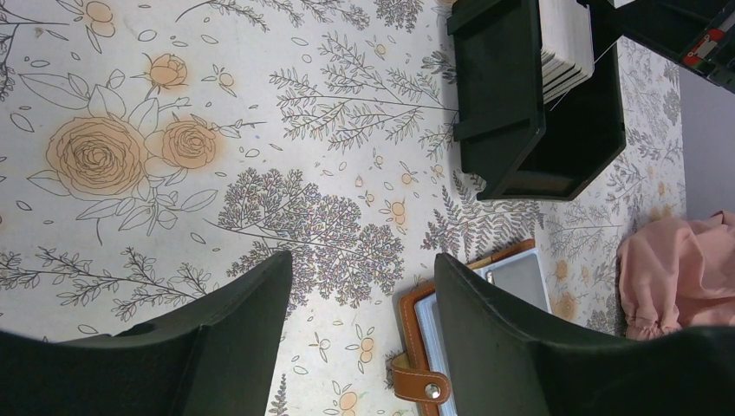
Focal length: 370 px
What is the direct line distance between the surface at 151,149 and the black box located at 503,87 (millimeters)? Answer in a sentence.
As the crow flies, the surface at 151,149 to the black box located at 503,87 is 228 mm.
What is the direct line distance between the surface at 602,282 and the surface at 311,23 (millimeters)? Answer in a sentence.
As the crow flies, the surface at 602,282 to the surface at 311,23 is 403 mm.
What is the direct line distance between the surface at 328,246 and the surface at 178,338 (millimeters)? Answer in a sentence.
As the crow flies, the surface at 328,246 to the surface at 178,338 is 174 mm.
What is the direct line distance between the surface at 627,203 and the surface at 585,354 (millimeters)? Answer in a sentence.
As the crow flies, the surface at 627,203 to the surface at 585,354 is 509 mm.
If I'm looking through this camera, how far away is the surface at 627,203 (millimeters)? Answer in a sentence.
The surface at 627,203 is at a depth of 462 mm.
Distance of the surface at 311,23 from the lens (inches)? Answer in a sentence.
The surface at 311,23 sits 9.6 in from the camera.
